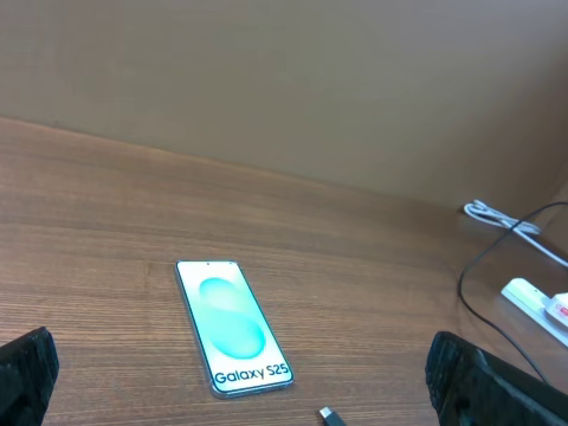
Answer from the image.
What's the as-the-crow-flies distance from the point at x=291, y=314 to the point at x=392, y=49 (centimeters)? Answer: 47.4 cm.
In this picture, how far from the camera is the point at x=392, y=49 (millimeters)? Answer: 637 mm.
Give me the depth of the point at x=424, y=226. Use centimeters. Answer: 73.9 cm.
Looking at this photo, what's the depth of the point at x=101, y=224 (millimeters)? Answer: 388 mm.
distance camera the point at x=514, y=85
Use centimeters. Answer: 76.2 cm.
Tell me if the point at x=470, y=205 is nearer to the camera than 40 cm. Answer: Nope.
